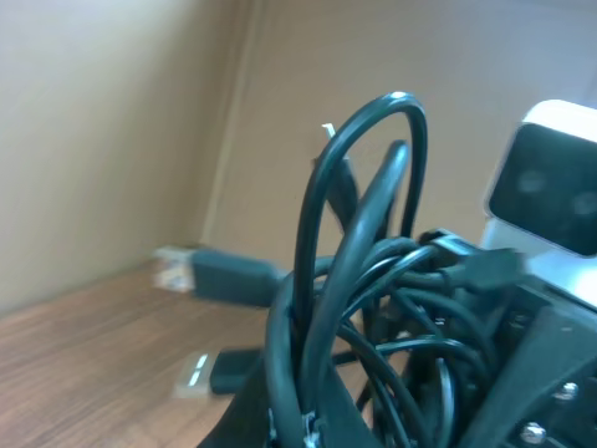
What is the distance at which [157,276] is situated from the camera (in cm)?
84.0

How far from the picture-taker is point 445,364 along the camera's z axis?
129mm

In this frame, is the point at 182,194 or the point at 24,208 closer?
the point at 24,208

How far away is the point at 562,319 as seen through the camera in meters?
0.133

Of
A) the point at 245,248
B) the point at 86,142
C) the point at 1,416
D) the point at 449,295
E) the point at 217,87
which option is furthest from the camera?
the point at 245,248

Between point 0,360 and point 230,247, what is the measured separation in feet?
1.779

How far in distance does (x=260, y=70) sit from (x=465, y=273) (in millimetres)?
829

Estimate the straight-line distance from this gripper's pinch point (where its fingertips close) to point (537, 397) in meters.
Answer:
0.081

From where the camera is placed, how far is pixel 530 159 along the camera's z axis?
0.145m

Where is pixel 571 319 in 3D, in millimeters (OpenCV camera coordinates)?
(91, 32, 133)

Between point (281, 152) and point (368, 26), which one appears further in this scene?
point (281, 152)

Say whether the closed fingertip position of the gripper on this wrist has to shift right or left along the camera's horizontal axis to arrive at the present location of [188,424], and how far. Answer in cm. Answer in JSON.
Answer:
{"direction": "left", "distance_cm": 14.6}

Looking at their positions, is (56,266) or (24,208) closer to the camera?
(24,208)

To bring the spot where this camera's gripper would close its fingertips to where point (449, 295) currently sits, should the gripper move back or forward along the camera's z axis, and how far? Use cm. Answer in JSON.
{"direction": "forward", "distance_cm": 4.7}

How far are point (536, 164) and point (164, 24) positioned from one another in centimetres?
70.7

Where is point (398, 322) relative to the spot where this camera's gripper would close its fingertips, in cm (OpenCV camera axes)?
(3.6, 0.0, 4.3)

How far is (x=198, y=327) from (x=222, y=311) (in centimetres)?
7.4

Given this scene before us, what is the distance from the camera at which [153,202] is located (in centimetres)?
83.2

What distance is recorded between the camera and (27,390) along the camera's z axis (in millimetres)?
514

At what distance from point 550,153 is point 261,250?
85.7 centimetres

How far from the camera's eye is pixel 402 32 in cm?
74.5

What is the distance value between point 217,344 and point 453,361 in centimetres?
62.6

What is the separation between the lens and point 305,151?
2.867 feet

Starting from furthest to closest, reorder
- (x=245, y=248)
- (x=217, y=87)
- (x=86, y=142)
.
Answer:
(x=245, y=248)
(x=217, y=87)
(x=86, y=142)

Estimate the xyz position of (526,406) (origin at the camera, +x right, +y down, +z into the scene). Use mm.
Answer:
(68, 54, 120)

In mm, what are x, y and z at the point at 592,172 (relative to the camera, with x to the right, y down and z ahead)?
(98, -17, 133)

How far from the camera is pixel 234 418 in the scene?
0.201 ft
